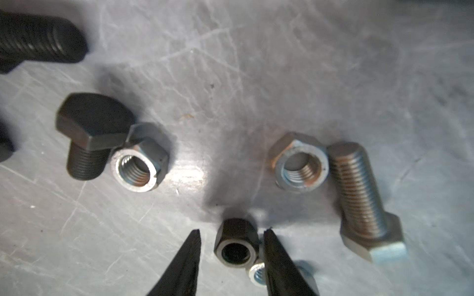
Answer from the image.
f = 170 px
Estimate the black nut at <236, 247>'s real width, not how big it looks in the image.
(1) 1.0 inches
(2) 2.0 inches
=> (1)
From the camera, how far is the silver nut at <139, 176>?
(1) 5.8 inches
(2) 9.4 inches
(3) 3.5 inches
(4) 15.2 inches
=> (3)
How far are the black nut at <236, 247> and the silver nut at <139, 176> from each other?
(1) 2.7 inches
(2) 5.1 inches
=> (1)
